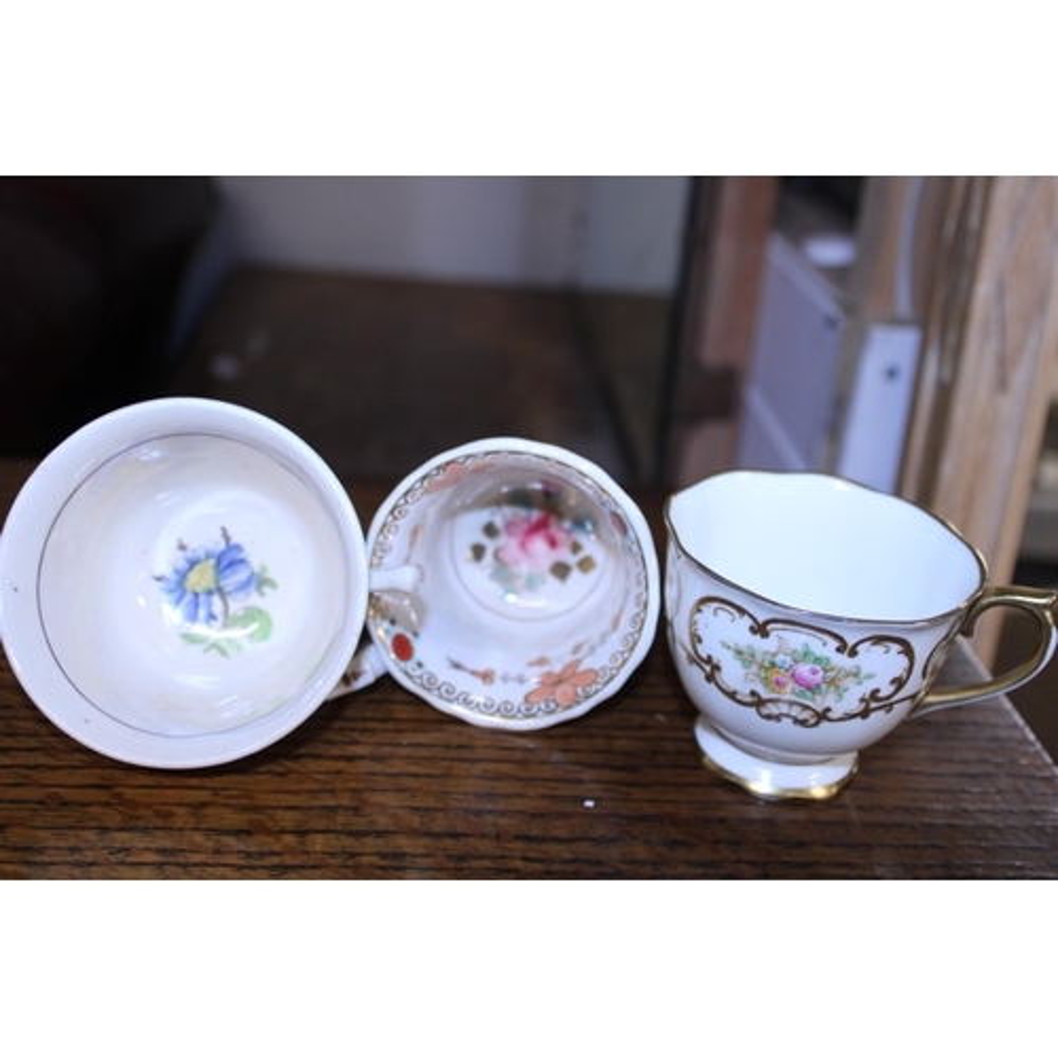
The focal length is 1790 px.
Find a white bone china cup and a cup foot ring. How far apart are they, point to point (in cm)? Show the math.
White bone china cup: at (511, 585), depth ~ 48.1 cm
Cup foot ring: at (773, 771), depth ~ 43.9 cm
Difference in the image plane ~ 7.9 cm
Depth difference = 48.1 - 43.9 = 4.2 cm
Straight-line distance = sqrt(difference in the image plane**2 + depth difference**2) = sqrt(7.9**2 + 4.2**2) = 8.9 cm
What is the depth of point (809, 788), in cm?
43.8
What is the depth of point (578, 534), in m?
0.480
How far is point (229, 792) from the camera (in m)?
0.433
